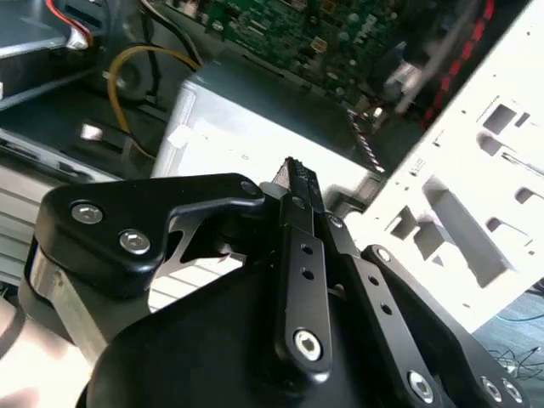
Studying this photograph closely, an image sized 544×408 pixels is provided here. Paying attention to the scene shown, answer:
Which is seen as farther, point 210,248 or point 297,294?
point 210,248

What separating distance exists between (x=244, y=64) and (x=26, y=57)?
0.540ft

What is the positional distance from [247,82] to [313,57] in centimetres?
9.7

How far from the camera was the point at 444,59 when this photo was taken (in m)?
0.182

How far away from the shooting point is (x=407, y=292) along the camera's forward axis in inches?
4.18

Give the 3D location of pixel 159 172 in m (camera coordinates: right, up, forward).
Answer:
(-0.076, 0.020, 0.230)

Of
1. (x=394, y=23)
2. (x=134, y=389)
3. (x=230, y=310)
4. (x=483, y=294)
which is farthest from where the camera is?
(x=483, y=294)

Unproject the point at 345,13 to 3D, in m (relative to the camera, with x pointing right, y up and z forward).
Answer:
(0.067, 0.168, 0.298)

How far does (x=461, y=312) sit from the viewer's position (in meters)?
0.514

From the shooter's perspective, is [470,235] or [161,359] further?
[470,235]

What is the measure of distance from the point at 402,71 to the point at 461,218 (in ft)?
0.648

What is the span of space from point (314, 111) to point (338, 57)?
7.9 centimetres

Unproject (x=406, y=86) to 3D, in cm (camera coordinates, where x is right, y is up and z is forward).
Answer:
(9.5, 8.0, 23.4)

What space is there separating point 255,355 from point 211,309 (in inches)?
0.52

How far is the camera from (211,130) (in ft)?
0.699

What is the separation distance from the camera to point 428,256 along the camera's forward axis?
1.324ft

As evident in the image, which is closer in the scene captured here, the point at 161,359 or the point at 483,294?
the point at 161,359

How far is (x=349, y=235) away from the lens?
124 millimetres

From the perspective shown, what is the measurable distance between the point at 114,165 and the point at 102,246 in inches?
7.00

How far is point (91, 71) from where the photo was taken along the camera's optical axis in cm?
32.9

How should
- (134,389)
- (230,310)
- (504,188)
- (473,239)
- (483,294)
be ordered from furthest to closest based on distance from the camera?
(483,294)
(504,188)
(473,239)
(230,310)
(134,389)

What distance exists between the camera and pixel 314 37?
310mm

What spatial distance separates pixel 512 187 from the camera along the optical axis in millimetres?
390
